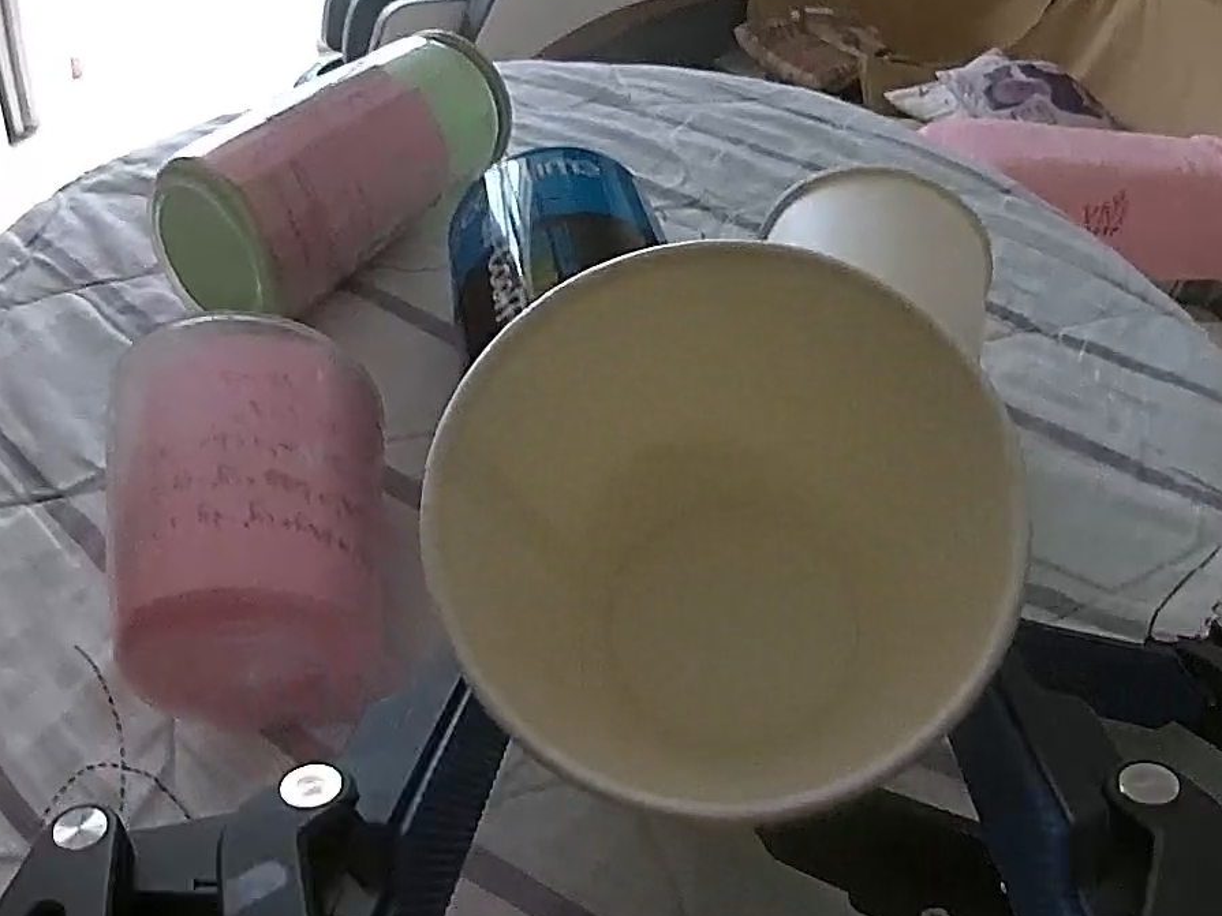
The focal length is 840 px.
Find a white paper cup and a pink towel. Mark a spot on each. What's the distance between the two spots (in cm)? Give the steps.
White paper cup: at (729, 528), depth ~ 11.4 cm
Pink towel: at (1125, 187), depth ~ 88.7 cm
Gap across the image ~ 54.4 cm
Depth gap = 88.7 - 11.4 = 77.3 cm
Distance = sqrt(gap across the image**2 + depth gap**2) = sqrt(54.4**2 + 77.3**2) = 94.5 cm
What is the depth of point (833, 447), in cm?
11.1
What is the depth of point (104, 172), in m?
0.304
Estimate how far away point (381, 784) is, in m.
0.077
